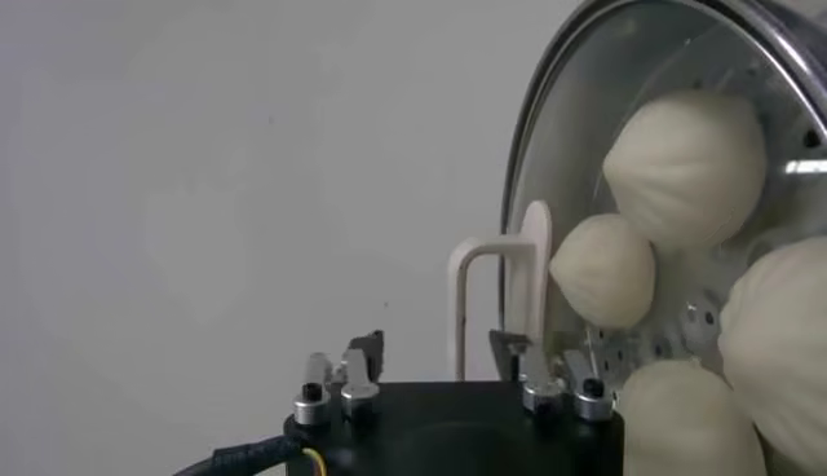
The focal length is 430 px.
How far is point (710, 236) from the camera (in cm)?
18.9
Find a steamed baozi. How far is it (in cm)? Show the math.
Location: (685, 166)
Edge pixels: (684, 91), (684, 247)
Span in pixels = 247 - 91 = 156 px
Real span ≈ 7.1 cm
Depth = focal length × real span / span in pixels = 430 × 7.1 / 156 = 19.6 cm
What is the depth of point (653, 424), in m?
0.20
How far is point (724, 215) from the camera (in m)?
0.18
